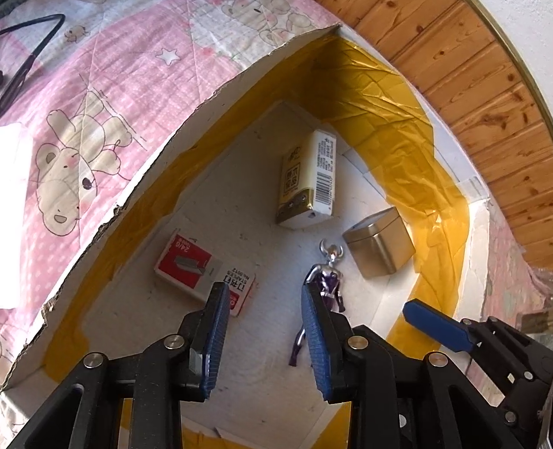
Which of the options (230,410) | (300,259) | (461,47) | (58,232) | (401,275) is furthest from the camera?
(461,47)

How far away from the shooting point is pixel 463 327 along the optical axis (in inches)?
5.25

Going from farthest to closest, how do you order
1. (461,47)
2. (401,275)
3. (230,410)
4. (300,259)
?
(461,47) → (401,275) → (300,259) → (230,410)

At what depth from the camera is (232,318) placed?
7.99 inches

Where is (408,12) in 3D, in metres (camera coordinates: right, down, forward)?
(0.230, -0.357, 0.317)

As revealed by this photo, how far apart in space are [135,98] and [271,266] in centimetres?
19.8

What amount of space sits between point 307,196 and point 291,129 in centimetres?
10.6

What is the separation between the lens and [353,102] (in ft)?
0.76

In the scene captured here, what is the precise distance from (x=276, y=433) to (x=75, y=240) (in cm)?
23.3

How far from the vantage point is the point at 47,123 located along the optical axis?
164 mm

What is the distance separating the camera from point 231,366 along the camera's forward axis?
0.19m

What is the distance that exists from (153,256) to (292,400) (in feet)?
0.56

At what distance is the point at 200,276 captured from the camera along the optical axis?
18.5cm

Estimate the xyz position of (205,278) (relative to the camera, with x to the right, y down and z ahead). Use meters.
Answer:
(-0.050, 0.039, 0.187)

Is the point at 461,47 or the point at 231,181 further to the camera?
the point at 461,47

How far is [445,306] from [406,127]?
164mm

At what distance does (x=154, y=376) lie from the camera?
0.198 ft

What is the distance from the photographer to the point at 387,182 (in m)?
0.29

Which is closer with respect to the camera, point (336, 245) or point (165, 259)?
point (165, 259)

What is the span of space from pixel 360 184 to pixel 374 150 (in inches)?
1.79

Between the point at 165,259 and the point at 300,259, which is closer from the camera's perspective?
the point at 165,259

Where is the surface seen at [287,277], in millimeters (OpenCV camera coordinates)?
(10, 46, 232)

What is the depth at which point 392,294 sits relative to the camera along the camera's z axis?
0.27 metres
